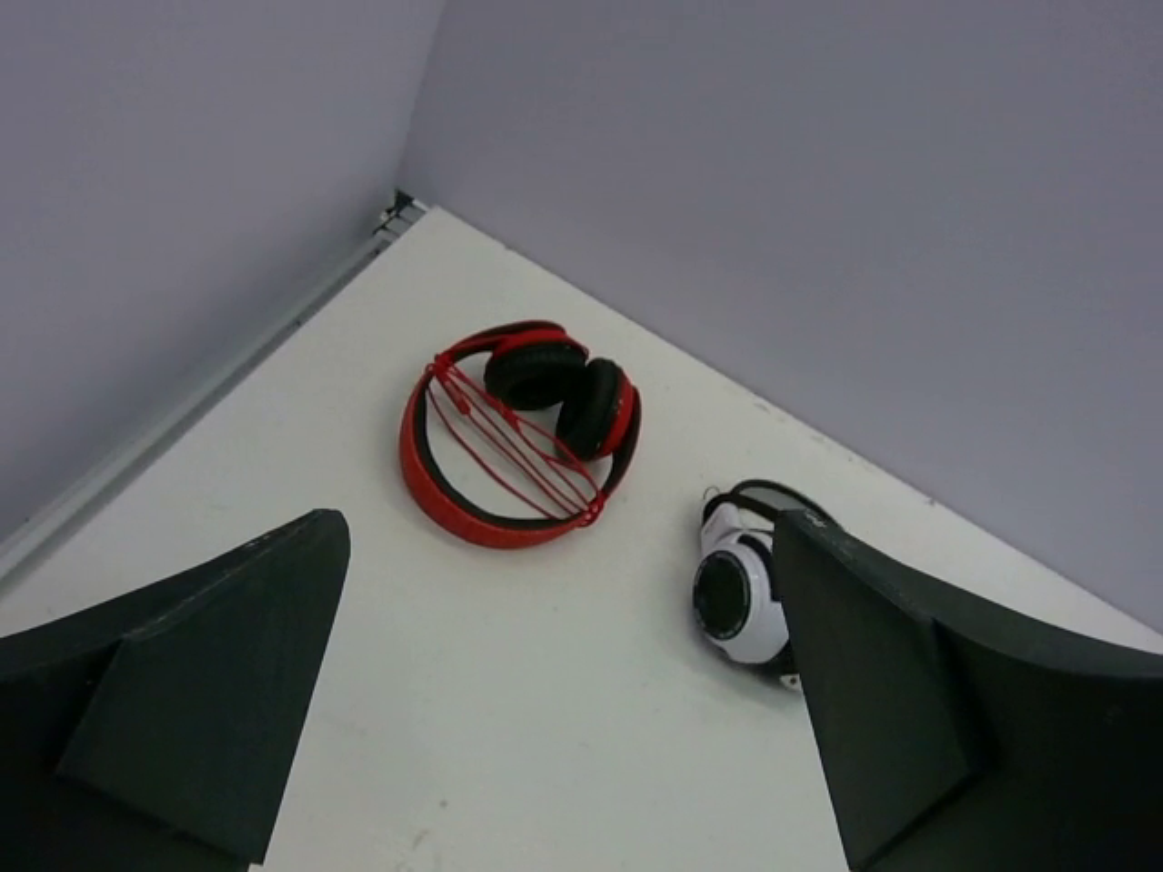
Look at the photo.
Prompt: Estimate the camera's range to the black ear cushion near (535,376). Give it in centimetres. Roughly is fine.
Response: Its depth is about 57 cm.

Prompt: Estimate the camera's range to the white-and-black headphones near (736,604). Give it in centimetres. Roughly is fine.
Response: Its depth is about 50 cm.

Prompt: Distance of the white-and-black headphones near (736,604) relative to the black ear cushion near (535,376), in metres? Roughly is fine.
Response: I'd say 0.23 m.

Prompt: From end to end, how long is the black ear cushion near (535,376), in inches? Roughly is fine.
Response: 3 in, roughly.

